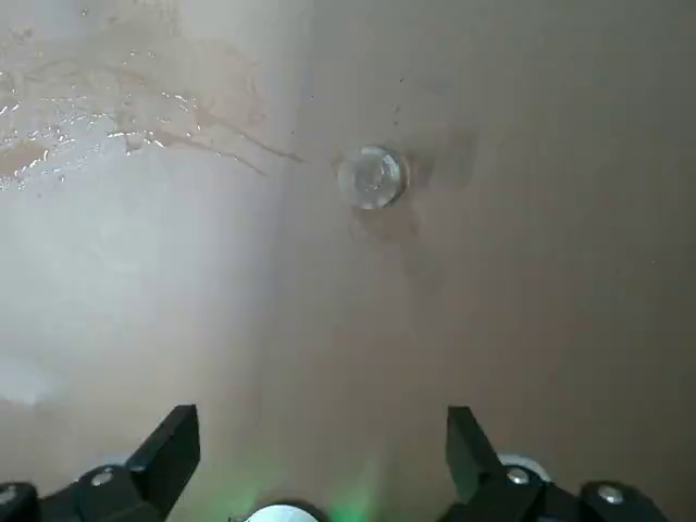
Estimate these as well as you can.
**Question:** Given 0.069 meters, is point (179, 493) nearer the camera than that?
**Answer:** No.

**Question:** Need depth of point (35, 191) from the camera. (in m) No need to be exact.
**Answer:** 0.62 meters.

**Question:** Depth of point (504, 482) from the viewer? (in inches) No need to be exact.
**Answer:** 4 inches.

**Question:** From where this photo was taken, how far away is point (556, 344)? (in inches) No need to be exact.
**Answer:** 24 inches.

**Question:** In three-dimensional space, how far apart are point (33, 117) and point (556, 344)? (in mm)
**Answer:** 828 millimeters.

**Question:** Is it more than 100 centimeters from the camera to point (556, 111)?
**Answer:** No.

